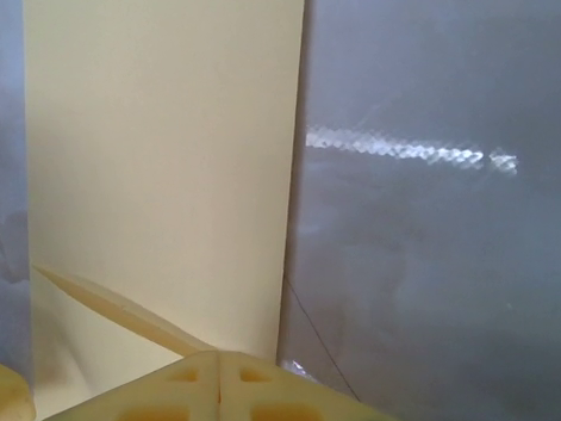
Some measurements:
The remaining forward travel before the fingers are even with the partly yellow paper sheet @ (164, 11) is 0.048 meters.
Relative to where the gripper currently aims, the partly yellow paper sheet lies 0.013 meters to the left and 0.064 meters up.
